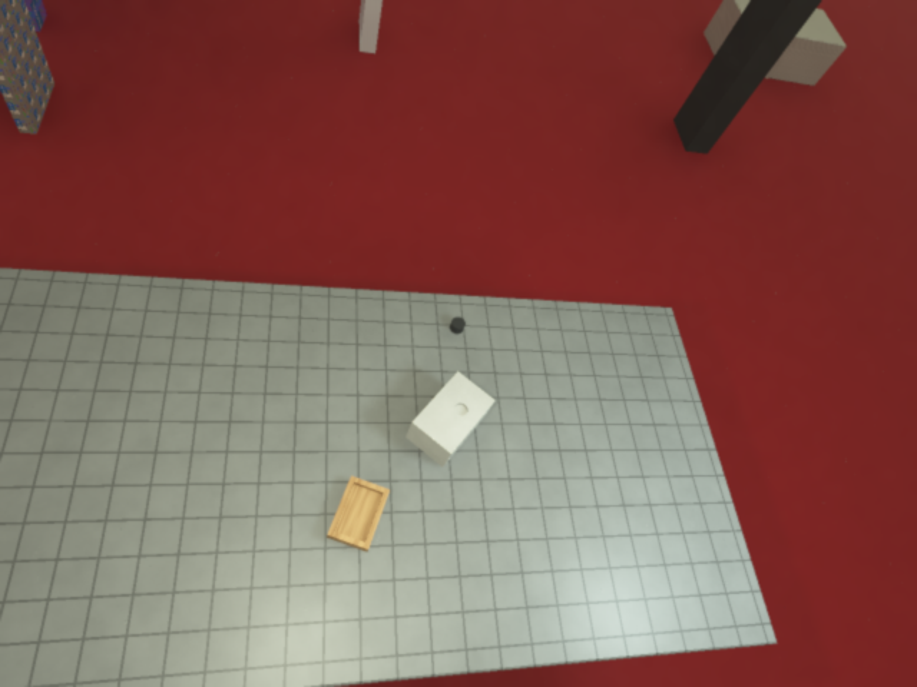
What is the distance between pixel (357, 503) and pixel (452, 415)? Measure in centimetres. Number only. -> 16.0
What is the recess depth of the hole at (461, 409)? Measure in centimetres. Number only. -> 0.5
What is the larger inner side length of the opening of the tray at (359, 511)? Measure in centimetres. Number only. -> 6.4
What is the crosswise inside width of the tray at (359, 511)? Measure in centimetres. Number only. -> 3.9
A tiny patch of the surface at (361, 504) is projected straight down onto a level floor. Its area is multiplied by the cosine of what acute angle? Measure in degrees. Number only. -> 0
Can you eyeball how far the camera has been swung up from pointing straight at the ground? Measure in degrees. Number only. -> 34
